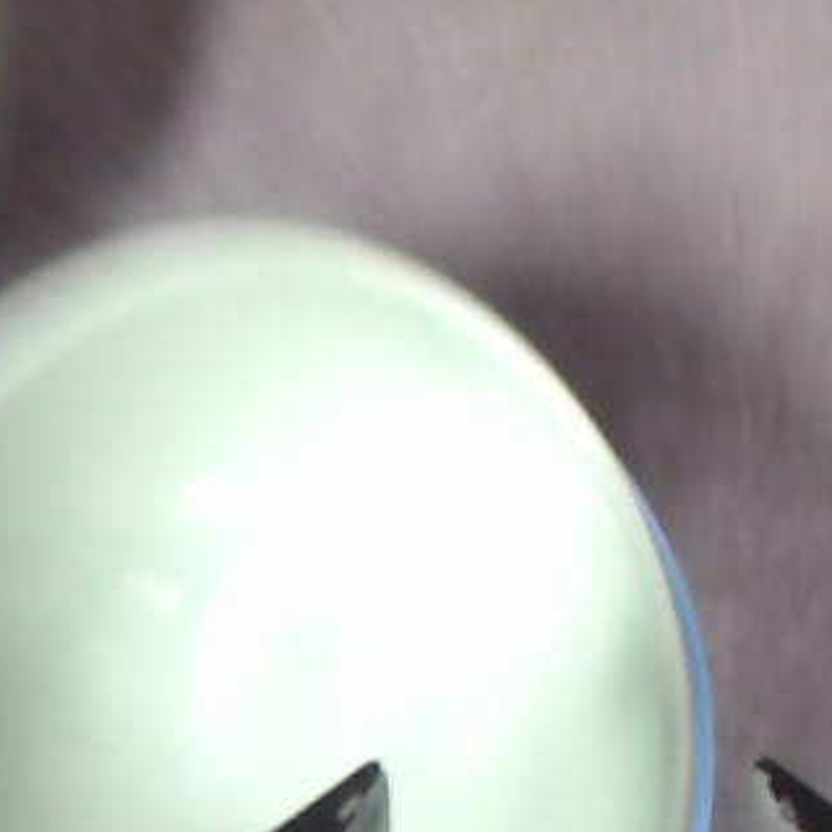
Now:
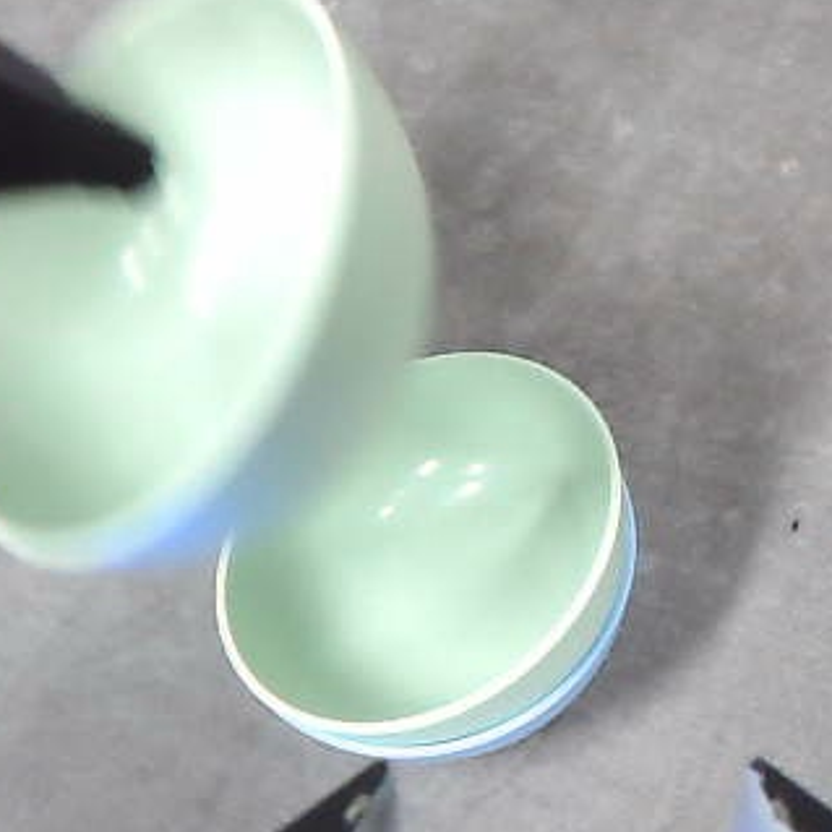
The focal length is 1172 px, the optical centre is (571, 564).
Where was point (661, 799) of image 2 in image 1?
out of view
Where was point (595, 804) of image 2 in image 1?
out of view
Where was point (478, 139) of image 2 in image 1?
out of view
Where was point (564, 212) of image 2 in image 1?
out of view
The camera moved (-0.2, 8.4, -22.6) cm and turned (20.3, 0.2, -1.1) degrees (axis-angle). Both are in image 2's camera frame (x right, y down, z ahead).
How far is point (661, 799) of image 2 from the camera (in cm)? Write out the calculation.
In image 1: out of view, so can't triangulate
Depth by eye ≈ 38.3 cm
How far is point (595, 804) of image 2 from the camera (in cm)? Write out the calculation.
In image 1: out of view, so can't triangulate
Depth by eye ≈ 38.5 cm
